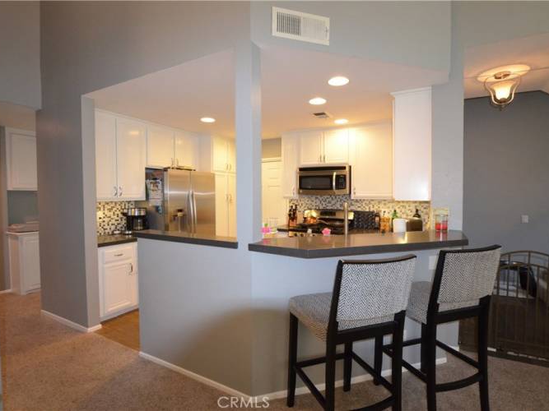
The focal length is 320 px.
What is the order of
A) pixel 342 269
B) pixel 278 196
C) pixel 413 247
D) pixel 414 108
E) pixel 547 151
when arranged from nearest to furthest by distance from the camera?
pixel 342 269 → pixel 413 247 → pixel 414 108 → pixel 547 151 → pixel 278 196

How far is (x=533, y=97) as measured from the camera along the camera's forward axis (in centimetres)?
407

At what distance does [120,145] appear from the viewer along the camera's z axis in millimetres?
3630

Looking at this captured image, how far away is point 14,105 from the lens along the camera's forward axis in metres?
3.20

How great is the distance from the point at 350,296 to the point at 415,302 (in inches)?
26.8

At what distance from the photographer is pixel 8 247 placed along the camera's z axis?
13.8 ft

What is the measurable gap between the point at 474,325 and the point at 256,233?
2.50 m

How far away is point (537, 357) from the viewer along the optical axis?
255 centimetres

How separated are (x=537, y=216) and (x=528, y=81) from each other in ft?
5.47

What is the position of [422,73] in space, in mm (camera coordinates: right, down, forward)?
(1127, -1008, 2518)

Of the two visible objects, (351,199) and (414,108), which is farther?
(351,199)

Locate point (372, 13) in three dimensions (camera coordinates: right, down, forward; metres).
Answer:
(0.68, -1.33, 2.27)

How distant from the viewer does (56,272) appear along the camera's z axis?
328cm

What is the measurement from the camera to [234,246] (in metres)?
2.03

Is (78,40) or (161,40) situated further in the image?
(78,40)

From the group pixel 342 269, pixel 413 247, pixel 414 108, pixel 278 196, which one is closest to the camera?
pixel 342 269

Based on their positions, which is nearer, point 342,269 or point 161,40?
point 342,269

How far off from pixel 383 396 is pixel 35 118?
4197mm

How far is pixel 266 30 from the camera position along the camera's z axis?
6.54 feet

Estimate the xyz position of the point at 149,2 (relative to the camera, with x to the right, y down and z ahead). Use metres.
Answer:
(-0.96, -1.57, 2.46)

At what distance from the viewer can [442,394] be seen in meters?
2.17

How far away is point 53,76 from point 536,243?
5850 millimetres

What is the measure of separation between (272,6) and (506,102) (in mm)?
2211
